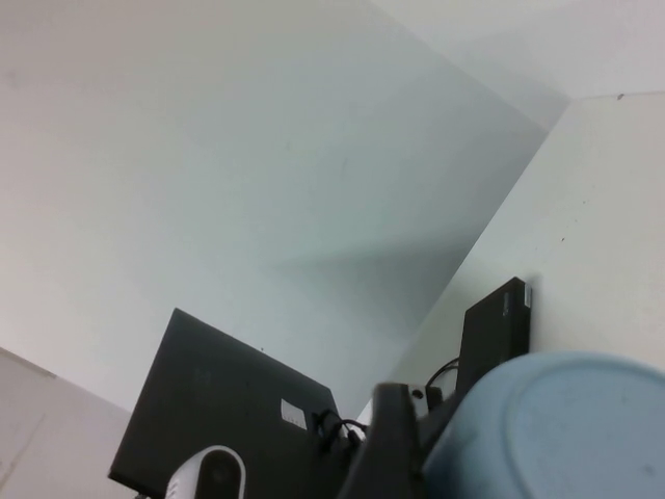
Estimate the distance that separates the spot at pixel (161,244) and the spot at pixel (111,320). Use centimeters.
15.7 centimeters
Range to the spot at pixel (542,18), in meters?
0.786 meters
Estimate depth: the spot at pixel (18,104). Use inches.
36.4 inches
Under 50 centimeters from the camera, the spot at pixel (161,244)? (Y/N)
N
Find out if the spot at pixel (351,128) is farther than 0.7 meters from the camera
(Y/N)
Y
